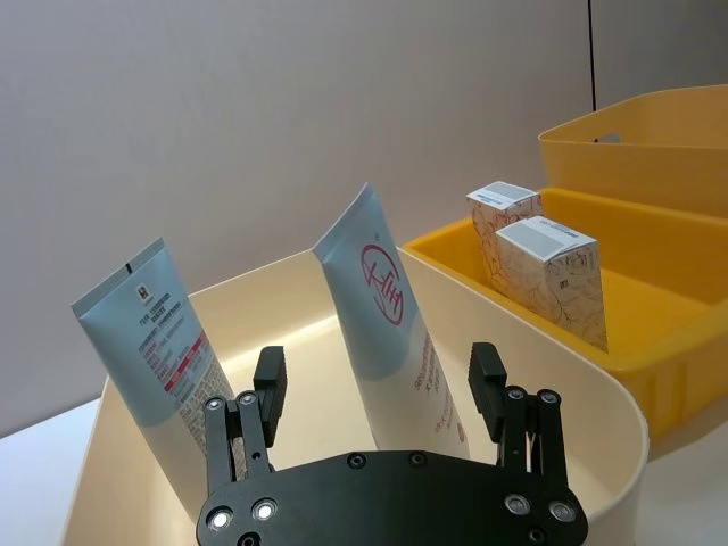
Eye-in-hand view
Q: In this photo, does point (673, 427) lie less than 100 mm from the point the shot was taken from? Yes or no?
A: no
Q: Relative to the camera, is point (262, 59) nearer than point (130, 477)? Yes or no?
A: no
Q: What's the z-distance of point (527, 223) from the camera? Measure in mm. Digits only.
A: 307
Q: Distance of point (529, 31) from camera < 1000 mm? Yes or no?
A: yes
